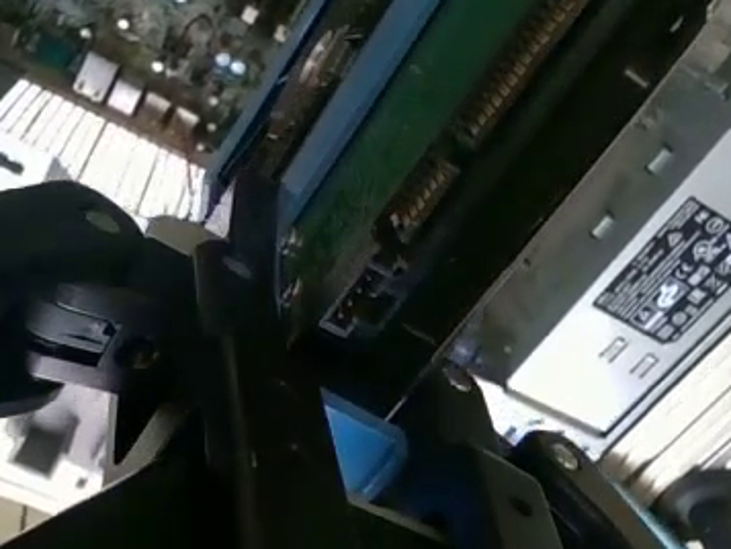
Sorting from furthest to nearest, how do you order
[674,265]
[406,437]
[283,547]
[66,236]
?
[674,265]
[406,437]
[66,236]
[283,547]

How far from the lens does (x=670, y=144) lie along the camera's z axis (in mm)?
385

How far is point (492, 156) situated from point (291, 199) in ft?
0.150

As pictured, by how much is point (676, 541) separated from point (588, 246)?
40.6cm

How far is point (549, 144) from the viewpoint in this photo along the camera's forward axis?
0.112 meters

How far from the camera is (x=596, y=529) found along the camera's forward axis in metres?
0.112

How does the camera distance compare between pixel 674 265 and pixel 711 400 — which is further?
pixel 711 400

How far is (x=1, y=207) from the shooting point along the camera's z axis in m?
0.100

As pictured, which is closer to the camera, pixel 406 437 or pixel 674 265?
pixel 406 437

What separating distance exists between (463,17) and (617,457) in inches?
24.10

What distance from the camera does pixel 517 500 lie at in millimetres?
100

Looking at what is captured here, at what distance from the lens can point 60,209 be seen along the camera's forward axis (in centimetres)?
10.6

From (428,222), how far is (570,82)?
0.026 m

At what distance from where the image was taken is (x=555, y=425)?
1.396 ft

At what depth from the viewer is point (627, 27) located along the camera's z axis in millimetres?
106

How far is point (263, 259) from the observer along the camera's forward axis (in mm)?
127

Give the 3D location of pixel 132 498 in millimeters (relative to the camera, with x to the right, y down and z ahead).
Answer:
(-24, 23, 80)

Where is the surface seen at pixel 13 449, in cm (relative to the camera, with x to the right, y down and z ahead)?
(-28.1, 14.0, 62.2)

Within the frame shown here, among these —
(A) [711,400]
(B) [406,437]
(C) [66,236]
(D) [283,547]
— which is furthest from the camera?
(A) [711,400]

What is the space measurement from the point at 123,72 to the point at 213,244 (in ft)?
1.211

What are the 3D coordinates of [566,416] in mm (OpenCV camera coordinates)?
(101, 73, 425)
